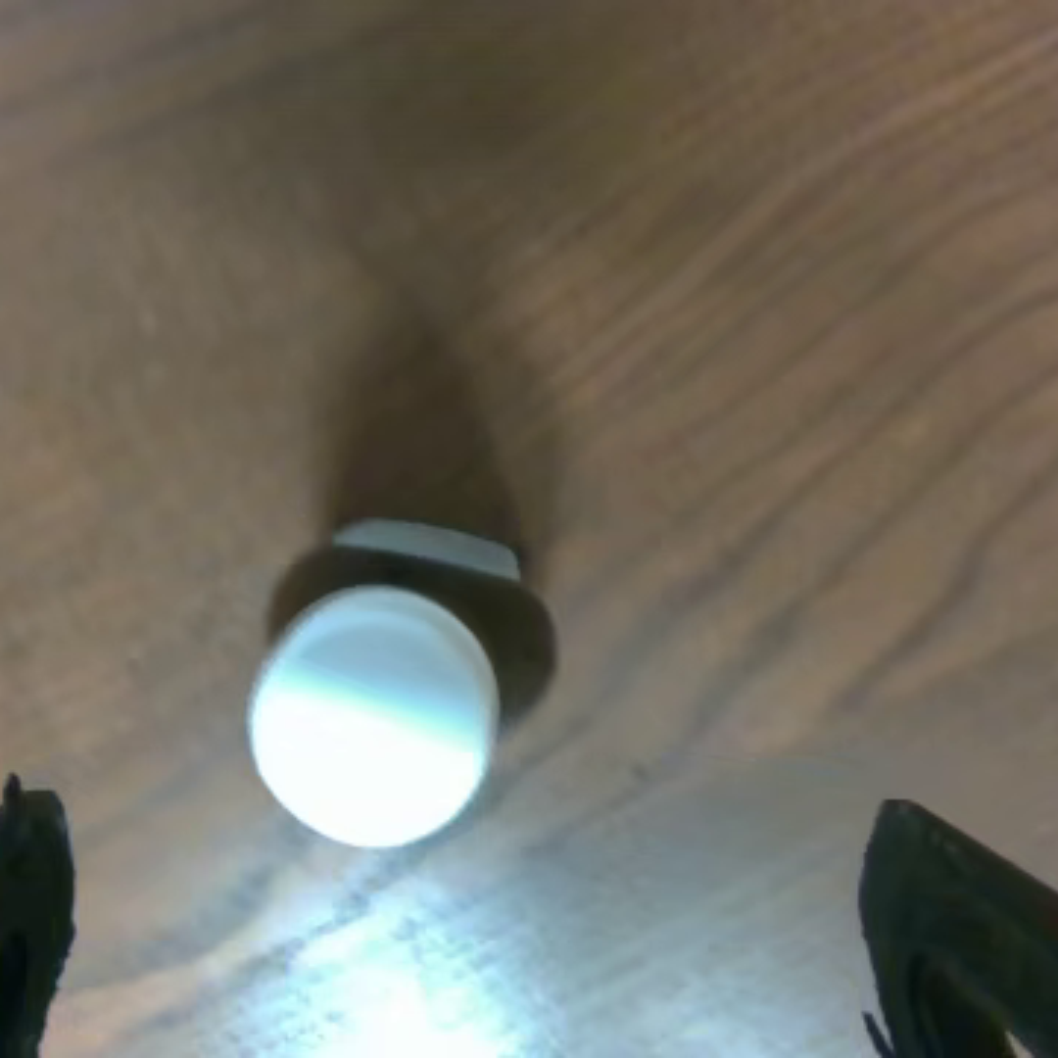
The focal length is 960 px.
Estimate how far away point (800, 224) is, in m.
0.22
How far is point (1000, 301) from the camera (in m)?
0.22
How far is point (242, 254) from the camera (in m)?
0.23
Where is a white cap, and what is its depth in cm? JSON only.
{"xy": [377, 689], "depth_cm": 12.1}
